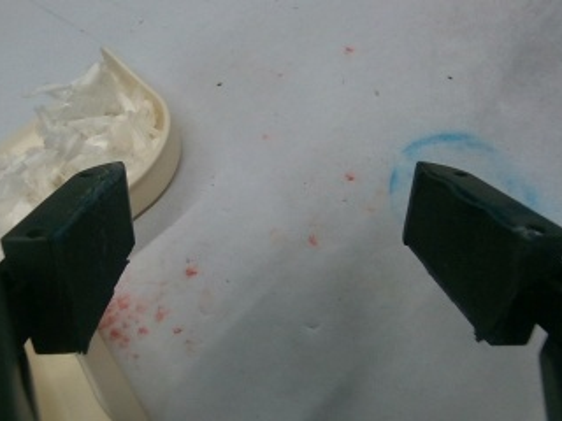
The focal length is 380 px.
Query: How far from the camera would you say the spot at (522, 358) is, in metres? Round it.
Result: About 0.11 m
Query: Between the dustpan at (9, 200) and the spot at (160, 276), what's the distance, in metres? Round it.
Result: About 0.07 m
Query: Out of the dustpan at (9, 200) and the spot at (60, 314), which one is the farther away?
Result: The dustpan at (9, 200)
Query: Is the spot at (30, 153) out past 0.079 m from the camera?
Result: Yes
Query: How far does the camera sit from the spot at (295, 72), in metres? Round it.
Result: About 0.18 m
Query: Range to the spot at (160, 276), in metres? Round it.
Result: About 0.14 m
